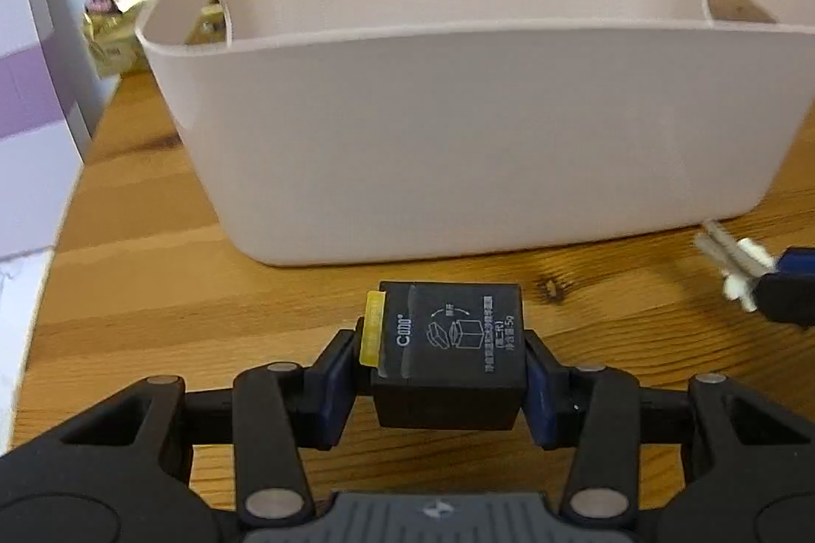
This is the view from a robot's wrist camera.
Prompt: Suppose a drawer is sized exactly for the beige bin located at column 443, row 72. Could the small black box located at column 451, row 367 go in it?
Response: yes

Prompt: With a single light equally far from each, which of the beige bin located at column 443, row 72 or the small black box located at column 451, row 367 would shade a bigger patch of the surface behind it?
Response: the beige bin

